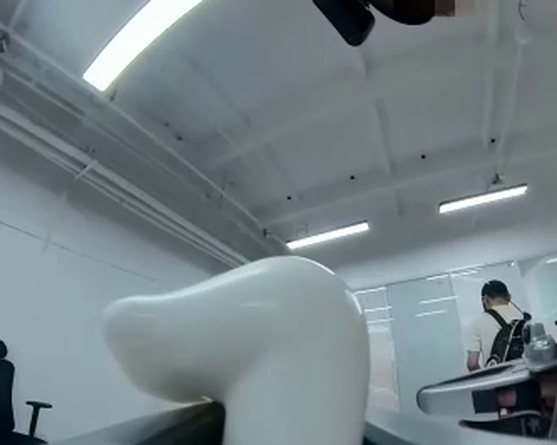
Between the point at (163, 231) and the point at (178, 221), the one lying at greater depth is the point at (163, 231).
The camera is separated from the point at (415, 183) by 3.70 metres.
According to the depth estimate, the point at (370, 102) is 2.90 metres from the camera.
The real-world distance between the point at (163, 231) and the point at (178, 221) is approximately 0.62 metres.
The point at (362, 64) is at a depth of 2.52 metres.
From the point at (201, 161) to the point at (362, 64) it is 2.32 metres.
